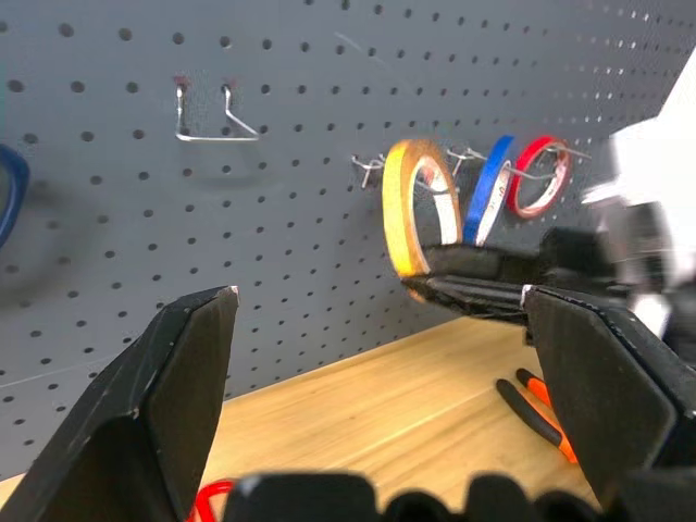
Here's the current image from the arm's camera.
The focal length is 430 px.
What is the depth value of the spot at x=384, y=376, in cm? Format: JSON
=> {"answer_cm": 43.8}
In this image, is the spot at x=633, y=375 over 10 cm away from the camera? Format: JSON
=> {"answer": false}
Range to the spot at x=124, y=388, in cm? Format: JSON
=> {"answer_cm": 6.4}
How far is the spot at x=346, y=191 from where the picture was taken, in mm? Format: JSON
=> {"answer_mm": 326}
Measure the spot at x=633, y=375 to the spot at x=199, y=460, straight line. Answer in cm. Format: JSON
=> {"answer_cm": 7.7}
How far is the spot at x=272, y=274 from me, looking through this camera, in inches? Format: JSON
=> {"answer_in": 13.1}
